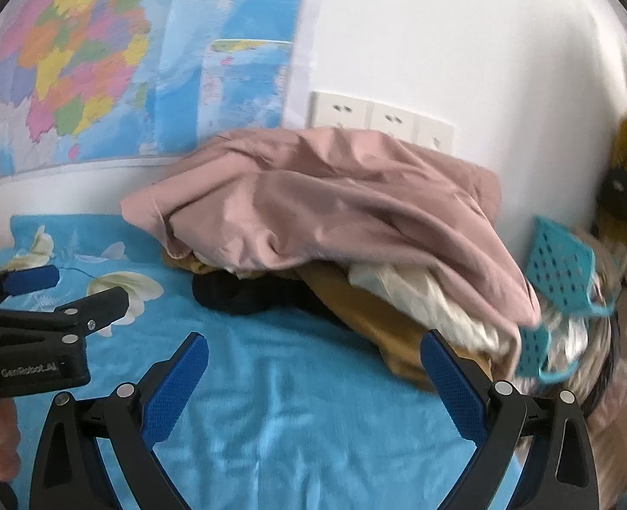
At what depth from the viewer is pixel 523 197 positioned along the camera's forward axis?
1.612 ft

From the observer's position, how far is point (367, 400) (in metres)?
0.244

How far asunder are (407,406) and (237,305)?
0.764 ft

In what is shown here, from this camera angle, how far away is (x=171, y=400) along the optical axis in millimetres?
70

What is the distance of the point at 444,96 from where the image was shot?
0.383m

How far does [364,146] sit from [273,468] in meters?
0.371

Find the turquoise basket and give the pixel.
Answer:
(561,262)

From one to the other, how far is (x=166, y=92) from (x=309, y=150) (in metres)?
0.281

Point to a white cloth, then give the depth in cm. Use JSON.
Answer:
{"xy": [437, 301], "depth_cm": 23.5}

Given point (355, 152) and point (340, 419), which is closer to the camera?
point (340, 419)

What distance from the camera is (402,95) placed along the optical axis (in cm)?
38.2

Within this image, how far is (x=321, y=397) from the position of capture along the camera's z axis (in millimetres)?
242

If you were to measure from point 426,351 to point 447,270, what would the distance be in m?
0.158

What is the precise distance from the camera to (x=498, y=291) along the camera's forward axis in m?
0.234

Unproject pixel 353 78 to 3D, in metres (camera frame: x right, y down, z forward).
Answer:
(0.066, -0.292, 0.364)

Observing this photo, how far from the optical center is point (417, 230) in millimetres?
249

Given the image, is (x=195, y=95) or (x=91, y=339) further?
(x=195, y=95)

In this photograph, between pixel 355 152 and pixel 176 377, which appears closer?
pixel 176 377

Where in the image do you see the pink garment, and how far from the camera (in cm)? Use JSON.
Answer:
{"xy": [334, 202], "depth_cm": 26.5}

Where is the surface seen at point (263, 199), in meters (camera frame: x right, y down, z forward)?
(-0.055, -0.062, 0.289)
